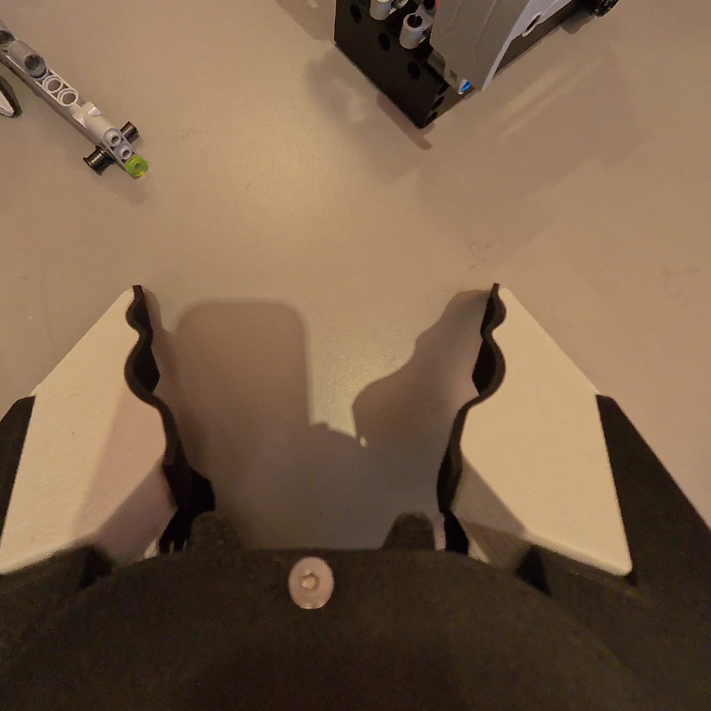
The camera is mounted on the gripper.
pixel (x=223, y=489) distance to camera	13.6 cm
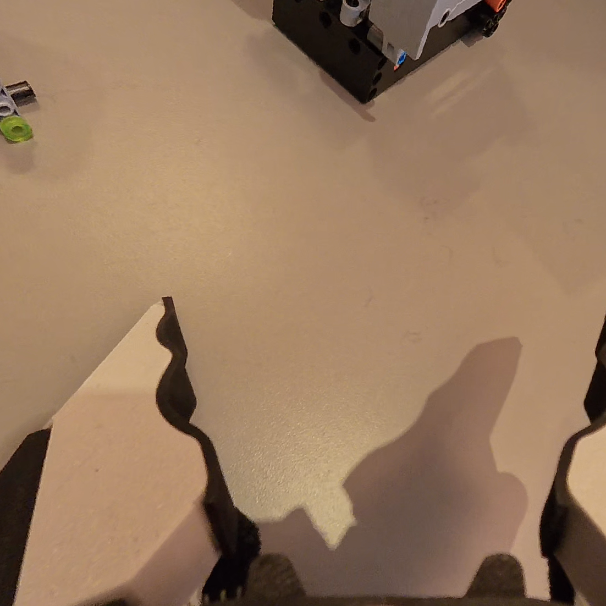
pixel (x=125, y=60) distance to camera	19.5 cm
